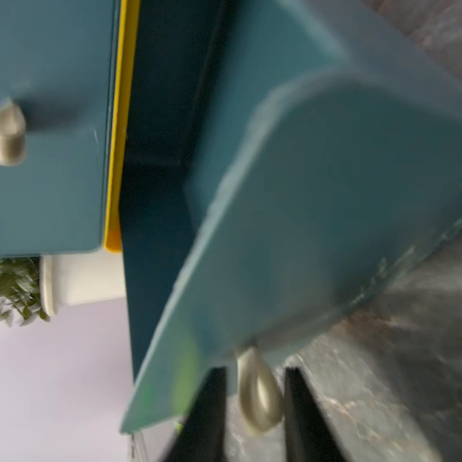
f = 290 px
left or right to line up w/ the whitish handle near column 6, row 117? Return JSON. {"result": "left"}
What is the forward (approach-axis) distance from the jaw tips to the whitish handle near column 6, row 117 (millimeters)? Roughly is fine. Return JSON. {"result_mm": 54}
